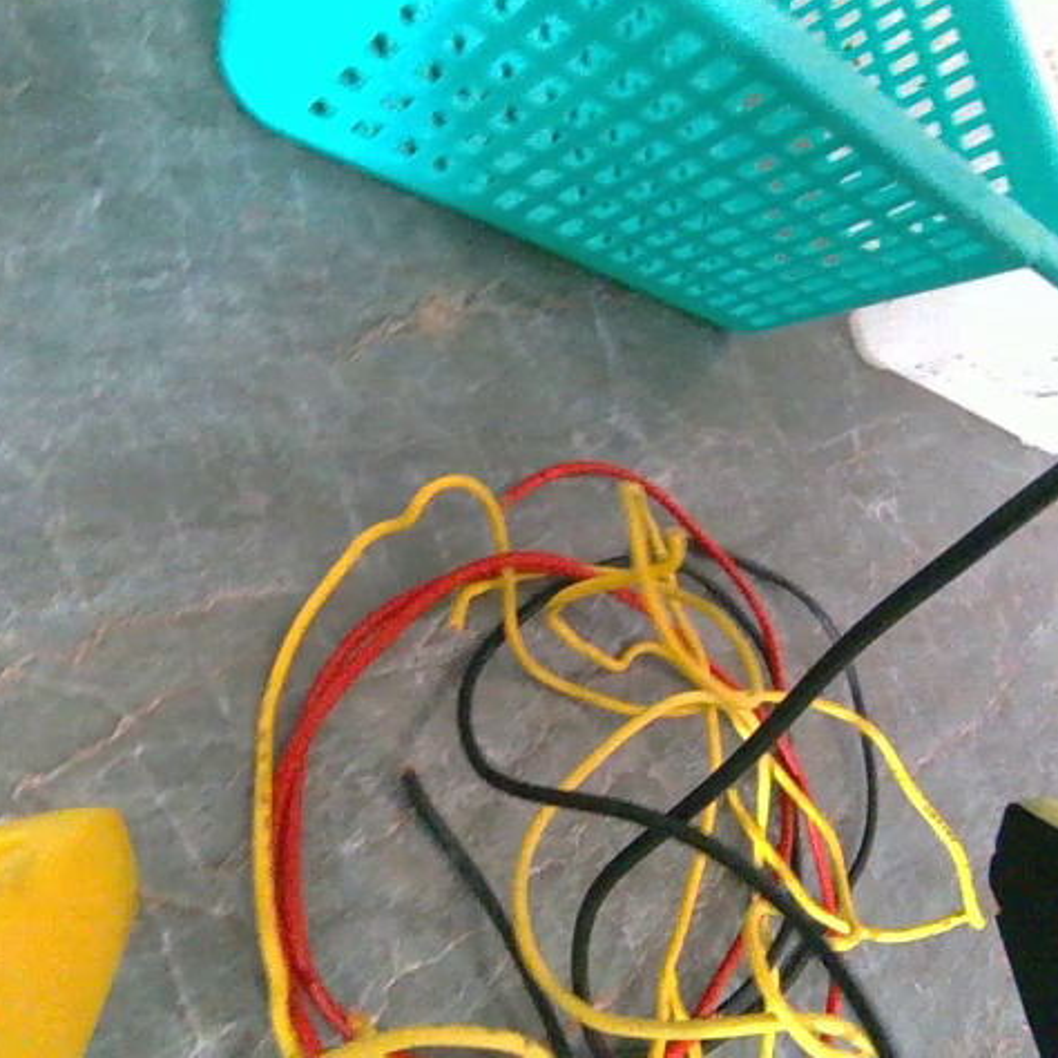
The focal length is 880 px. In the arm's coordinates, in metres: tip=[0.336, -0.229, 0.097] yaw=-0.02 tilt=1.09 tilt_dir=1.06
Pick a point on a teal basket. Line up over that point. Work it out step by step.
Teal basket: at (768, 155)
Where the gripper would land: (238, 886)
Offset right in the picture: about 0.066 m
Offset up in the picture: about 0.152 m
Picture right, in the arm's axes = (cos(yaw), sin(yaw)) = (cos(-0.02), sin(-0.02)) = (1.000, -0.020)
Picture up, in the arm's axes = (-sin(yaw), cos(yaw)) = (0.020, 1.000)
Move = offset right * picture right + offset up * picture up = 0.066 * (1.000, -0.020) + 0.152 * (0.020, 1.000) = (0.069, 0.151) m
Goal = tip + move = (0.336, -0.229) + (0.069, 0.151) = (0.405, -0.078) m
Length of the move = sqrt(0.069^2 + 0.151^2) = 0.166 m
Lined up to begin with (within 0.02 m)? 0.166 >= 0.02, so no
